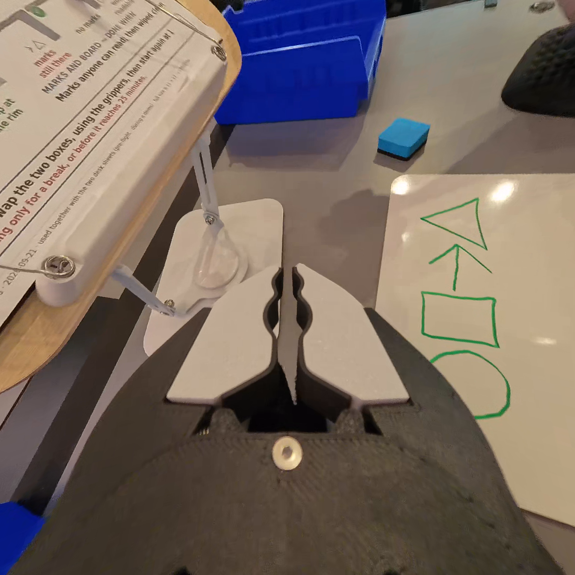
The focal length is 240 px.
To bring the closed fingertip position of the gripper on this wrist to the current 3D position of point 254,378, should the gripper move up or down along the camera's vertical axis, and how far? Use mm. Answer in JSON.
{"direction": "down", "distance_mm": 36}

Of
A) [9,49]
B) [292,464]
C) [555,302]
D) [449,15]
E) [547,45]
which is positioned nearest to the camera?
[292,464]

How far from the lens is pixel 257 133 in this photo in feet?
1.430

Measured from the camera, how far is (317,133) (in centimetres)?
39.7

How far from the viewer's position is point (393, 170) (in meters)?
0.325

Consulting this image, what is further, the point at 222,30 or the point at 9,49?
the point at 222,30

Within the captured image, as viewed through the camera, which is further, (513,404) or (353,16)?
(353,16)

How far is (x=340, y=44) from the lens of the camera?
0.309m

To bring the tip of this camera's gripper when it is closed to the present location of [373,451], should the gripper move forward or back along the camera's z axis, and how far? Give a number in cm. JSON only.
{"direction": "back", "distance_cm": 9.4}

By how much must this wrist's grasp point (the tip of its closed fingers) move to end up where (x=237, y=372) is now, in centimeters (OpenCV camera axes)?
(-1.5, 3.5, -7.3)

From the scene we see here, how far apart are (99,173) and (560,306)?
36.3 cm

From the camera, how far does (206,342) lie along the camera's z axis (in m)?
0.079

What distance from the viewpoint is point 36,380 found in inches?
11.96

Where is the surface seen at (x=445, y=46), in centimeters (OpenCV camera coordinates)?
(27.5, -42.1, 42.1)

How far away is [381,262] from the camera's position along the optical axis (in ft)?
0.883

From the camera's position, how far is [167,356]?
74 millimetres

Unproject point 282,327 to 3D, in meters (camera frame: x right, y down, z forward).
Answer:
(-0.005, 0.044, 0.262)

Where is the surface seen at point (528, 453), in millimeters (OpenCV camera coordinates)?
(175, 121, 175)

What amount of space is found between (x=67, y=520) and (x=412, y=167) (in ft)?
1.306

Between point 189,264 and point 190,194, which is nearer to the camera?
point 189,264

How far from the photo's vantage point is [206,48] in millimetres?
193

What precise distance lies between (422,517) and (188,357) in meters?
0.065

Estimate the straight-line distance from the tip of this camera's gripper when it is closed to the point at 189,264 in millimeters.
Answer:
225

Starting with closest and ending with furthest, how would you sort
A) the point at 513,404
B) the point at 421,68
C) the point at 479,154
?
1. the point at 513,404
2. the point at 479,154
3. the point at 421,68

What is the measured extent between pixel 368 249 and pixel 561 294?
0.560 feet

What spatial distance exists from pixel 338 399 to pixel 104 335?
0.353 meters
